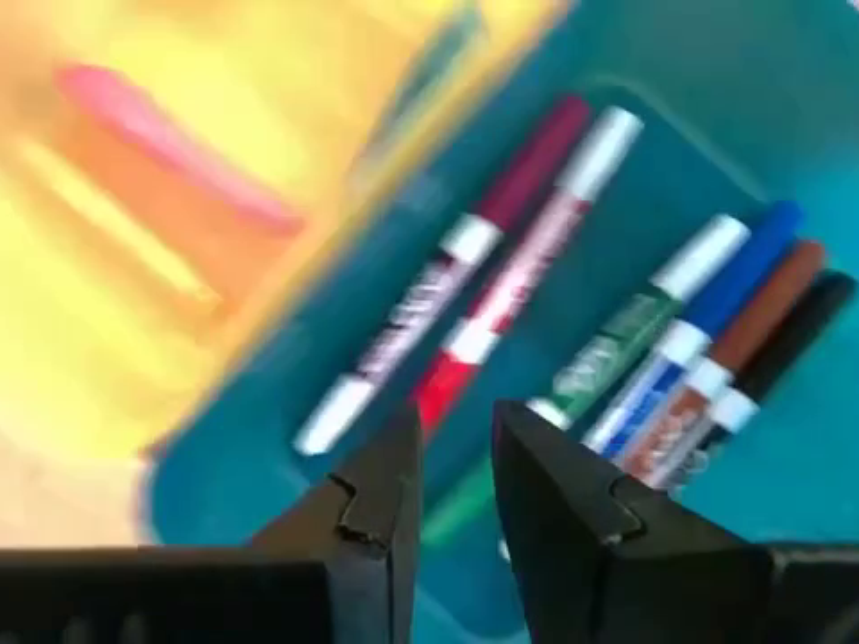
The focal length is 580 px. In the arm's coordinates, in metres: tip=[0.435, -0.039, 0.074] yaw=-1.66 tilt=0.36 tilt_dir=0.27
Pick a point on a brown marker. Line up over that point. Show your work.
Brown marker: at (750, 349)
Going straight down, the gripper lands at: (462, 379)
Gap right in the picture ≈ 0.085 m
Gap up in the picture ≈ 0.010 m
Picture right, in the arm's axes = (cos(yaw), sin(yaw)) = (cos(-1.66), sin(-1.66)) = (-0.089, -0.996)
Picture up, in the arm's axes = (-sin(yaw), cos(yaw)) = (0.996, -0.089)
Move = gap right * picture right + gap up * picture up = 0.085 * (-0.089, -0.996) + 0.010 * (0.996, -0.089) = (0.002, -0.086) m
New position = tip + move = (0.435, -0.039) + (0.002, -0.086) = (0.437, -0.125) m
Distance to move = sqrt(0.002^2 + (-0.086)^2) = 0.086 m
Already lined up (within 0.02 m)? 0.086 >= 0.02, so no
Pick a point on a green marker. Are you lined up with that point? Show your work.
Green marker: at (632, 322)
Going straight down, the gripper lands at: (462, 379)
Gap right in the picture ≈ 0.053 m
Gap up in the picture ≈ 0.018 m
Picture right, in the arm's axes = (cos(yaw), sin(yaw)) = (cos(-1.66), sin(-1.66)) = (-0.089, -0.996)
Picture up, in the arm's axes = (-sin(yaw), cos(yaw)) = (0.996, -0.089)
Move = gap right * picture right + gap up * picture up = 0.053 * (-0.089, -0.996) + 0.018 * (0.996, -0.089) = (0.013, -0.054) m
New position = tip + move = (0.435, -0.039) + (0.013, -0.054) = (0.448, -0.093) m
Distance to move = sqrt(0.013^2 + (-0.054)^2) = 0.056 m
Lined up (within 0.02 m)? 0.056 >= 0.02, so no
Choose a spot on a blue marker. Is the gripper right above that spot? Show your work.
Blue marker: at (727, 308)
Going straight down, the gripper lands at: (462, 379)
Gap right in the picture ≈ 0.078 m
Gap up in the picture ≈ 0.022 m
Picture right, in the arm's axes = (cos(yaw), sin(yaw)) = (cos(-1.66), sin(-1.66)) = (-0.089, -0.996)
Picture up, in the arm's axes = (-sin(yaw), cos(yaw)) = (0.996, -0.089)
Move = gap right * picture right + gap up * picture up = 0.078 * (-0.089, -0.996) + 0.022 * (0.996, -0.089) = (0.015, -0.080) m
New position = tip + move = (0.435, -0.039) + (0.015, -0.080) = (0.450, -0.119) m
Distance to move = sqrt(0.015^2 + (-0.080)^2) = 0.081 m
Lined up (within 0.02 m)? 0.081 >= 0.02, so no
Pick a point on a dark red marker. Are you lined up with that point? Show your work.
Dark red marker: at (512, 190)
Going straight down, the gripper lands at: (462, 379)
Gap right in the picture ≈ 0.016 m
Gap up in the picture ≈ 0.059 m
Picture right, in the arm's axes = (cos(yaw), sin(yaw)) = (cos(-1.66), sin(-1.66)) = (-0.089, -0.996)
Picture up, in the arm's axes = (-sin(yaw), cos(yaw)) = (0.996, -0.089)
Move = gap right * picture right + gap up * picture up = 0.016 * (-0.089, -0.996) + 0.059 * (0.996, -0.089) = (0.057, -0.021) m
New position = tip + move = (0.435, -0.039) + (0.057, -0.021) = (0.492, -0.060) m
Distance to move = sqrt(0.057^2 + (-0.021)^2) = 0.061 m
Lined up (within 0.02 m)? 0.061 >= 0.02, so no
